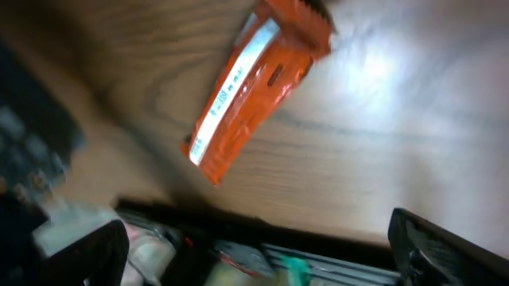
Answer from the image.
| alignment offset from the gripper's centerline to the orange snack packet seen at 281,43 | Right: 1.4 cm, then up: 6.3 cm. |
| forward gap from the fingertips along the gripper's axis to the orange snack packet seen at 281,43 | 6.2 cm. |
